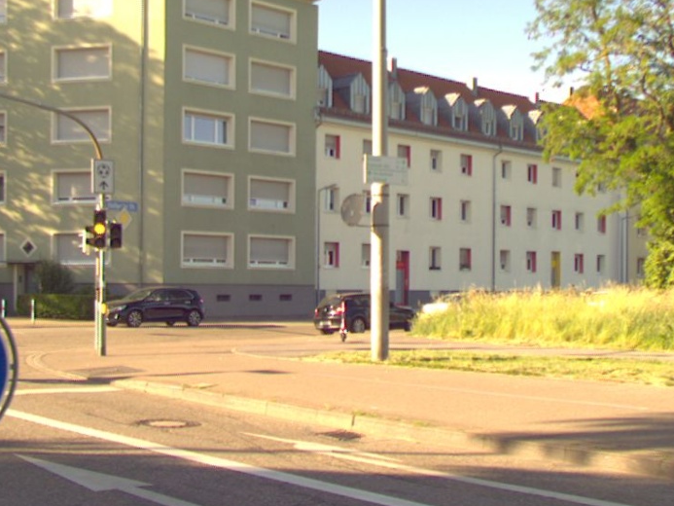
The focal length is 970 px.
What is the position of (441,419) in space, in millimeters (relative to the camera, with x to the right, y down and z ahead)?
(1140, 1791, 10746)

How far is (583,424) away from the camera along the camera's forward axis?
9435mm

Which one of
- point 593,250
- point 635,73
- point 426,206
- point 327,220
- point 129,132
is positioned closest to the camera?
point 635,73

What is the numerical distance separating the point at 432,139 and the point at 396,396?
49.1 meters

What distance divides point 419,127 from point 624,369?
45.6 m

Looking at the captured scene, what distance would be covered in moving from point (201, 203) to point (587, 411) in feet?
125

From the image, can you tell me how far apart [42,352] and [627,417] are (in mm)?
10999

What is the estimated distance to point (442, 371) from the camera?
13414 millimetres

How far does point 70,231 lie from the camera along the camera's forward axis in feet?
153

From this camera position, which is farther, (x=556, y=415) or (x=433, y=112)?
(x=433, y=112)

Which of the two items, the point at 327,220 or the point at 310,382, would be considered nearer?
the point at 310,382

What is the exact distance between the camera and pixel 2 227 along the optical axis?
155ft

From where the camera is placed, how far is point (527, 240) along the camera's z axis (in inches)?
2583

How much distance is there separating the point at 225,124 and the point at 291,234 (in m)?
6.69

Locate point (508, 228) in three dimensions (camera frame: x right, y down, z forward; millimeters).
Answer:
(11132, -1532, 64141)

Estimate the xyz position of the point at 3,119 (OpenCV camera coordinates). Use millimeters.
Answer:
(-16624, -6451, 47733)

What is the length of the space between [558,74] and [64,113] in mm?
23798

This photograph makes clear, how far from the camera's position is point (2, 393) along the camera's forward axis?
1096cm

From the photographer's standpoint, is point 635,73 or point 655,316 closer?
point 655,316

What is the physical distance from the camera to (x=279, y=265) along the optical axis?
5016 centimetres

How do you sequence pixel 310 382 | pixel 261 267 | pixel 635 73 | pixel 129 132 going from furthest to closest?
pixel 261 267, pixel 129 132, pixel 635 73, pixel 310 382

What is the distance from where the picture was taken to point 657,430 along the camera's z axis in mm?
9018

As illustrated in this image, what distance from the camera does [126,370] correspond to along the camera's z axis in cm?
1480
